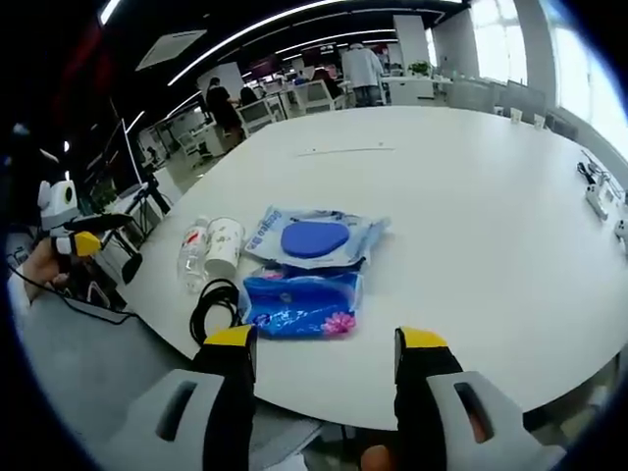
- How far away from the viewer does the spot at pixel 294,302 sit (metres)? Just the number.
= 0.234
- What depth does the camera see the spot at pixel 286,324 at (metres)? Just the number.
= 0.219
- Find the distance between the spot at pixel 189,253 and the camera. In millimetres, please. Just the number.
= 302
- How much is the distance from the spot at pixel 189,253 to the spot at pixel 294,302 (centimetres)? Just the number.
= 21.2
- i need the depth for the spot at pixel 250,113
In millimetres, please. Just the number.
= 2397
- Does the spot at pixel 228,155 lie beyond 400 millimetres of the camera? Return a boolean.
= True
